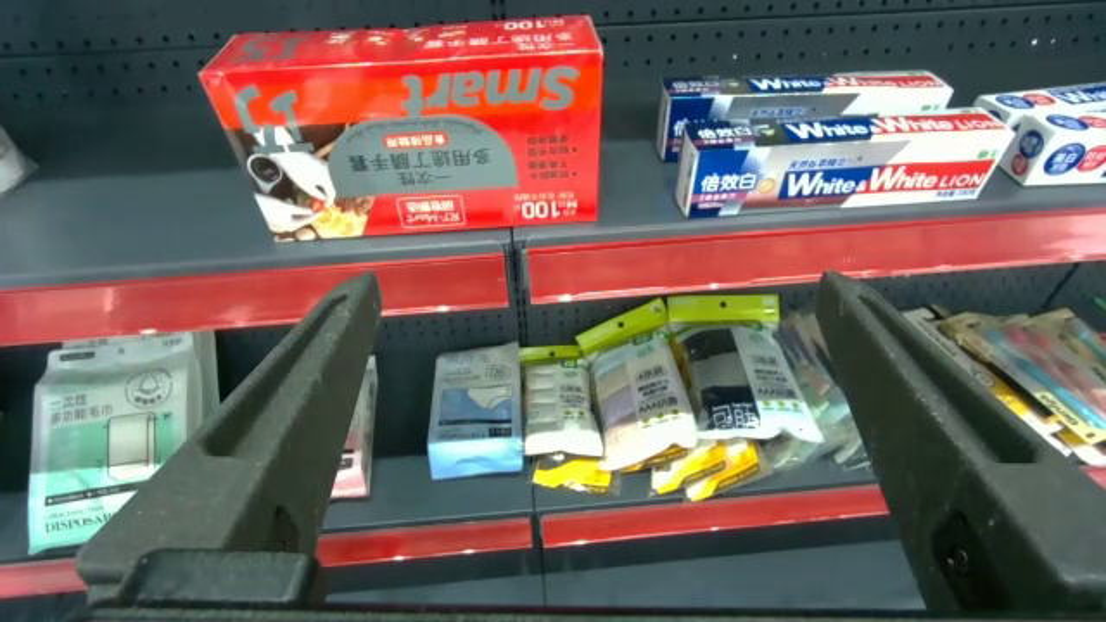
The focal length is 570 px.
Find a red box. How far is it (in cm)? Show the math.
Pixel: (406, 128)
Edges: (230, 139), (598, 119)
Apparent span = √((598 - 230)² + (139 - 119)²) = 369 px
Real span ≈ 23.1 cm
Depth = focal length · real span / apparent span = 570 · 23.1 / 369 = 35.7 cm
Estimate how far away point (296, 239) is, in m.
0.40
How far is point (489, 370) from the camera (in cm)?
80.1
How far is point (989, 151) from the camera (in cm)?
41.6
